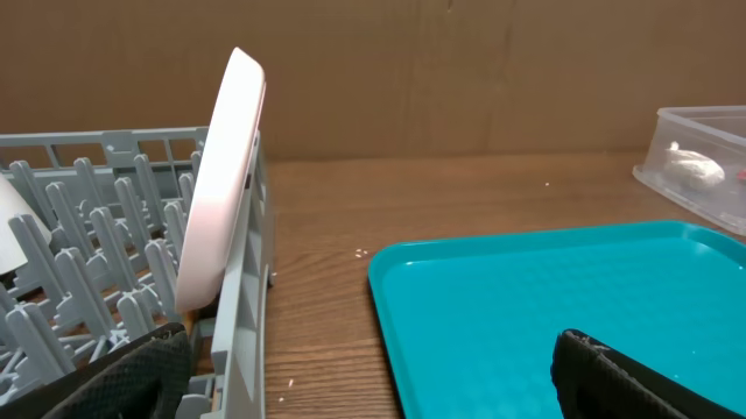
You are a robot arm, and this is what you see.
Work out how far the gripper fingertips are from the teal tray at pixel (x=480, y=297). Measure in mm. 273 millimetres
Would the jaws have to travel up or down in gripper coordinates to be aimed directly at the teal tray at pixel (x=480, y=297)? down
